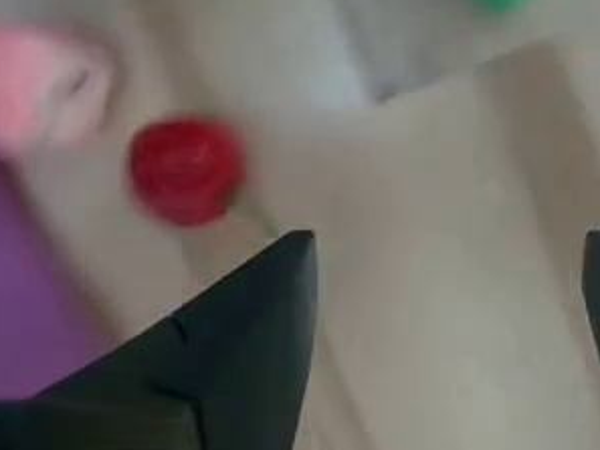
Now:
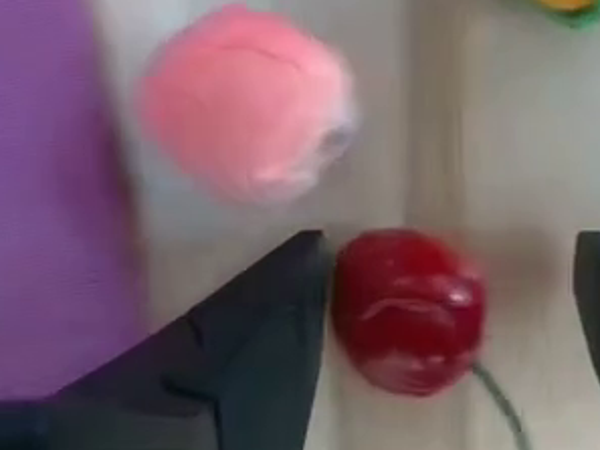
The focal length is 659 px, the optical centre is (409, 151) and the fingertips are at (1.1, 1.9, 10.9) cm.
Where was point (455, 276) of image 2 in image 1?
[199, 147]
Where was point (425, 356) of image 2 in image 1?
[184, 197]
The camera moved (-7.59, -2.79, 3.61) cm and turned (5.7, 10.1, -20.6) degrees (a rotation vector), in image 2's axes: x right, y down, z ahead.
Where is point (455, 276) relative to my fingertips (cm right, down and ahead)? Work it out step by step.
Same point in image 1: (199, 147)
Lens distortion: small
Without the rotation = (199, 147) rotated by (-5.7, -10.1, 20.6) degrees = (69, 113)
Disparity in x = 69 - 455 = -386 px
Pixels from centre = 69 - 409 = -340 px
Depth = (focal length * move right - pixels from centre * move ahead) / disparity = (659 * (-7.59) - (-340) * 3.61) / (-386) = (-5001.81 - (-1227.4)) / (-386) = -3774.41 / (-386) = 9.8 cm
Right of the camera = (x - centre x) * depth / focal length = (455 - 409) * 9.8 / 659 = 0.7 cm
Down from the camera = (y - centre y) * depth / focal length = (276 - 151) * 9.8 / 659 = 1.9 cm
From the fingertips = (right, down, depth) - fingertips = (0.7, 1.9, 9.8) - (1.1, 1.9, 10.9) = (-0.4, 0.0, -1.1) cm
Would the fingertips close on that exact spot? yes
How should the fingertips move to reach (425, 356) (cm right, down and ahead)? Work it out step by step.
Same point in image 1: (184, 197)
Lens distortion: small
Without the rotation = (184, 197) rotated by (-5.7, -10.1, 20.6) degrees = (31, 157)
Disparity in x = 31 - 425 = -394 px
Pixels from centre = 31 - 409 = -378 px
Depth = (focal length * move right - pixels from centre * move ahead) / disparity = (659 * (-7.59) - (-378) * 3.61) / (-394) = (-5001.81 - (-1364.58)) / (-394) = -3637.23 / (-394) = 9.2 cm
Right of the camera = (x - centre x) * depth / focal length = (425 - 409) * 9.2 / 659 = 0.2 cm
Down from the camera = (y - centre y) * depth / focal length = (356 - 151) * 9.2 / 659 = 2.9 cm
From the fingertips = (right, down, depth) - fingertips = (0.2, 2.9, 9.2) - (1.1, 1.9, 10.9) = (-0.9, 1.0, -1.7) cm
Would the fingertips close on that exact spot? yes
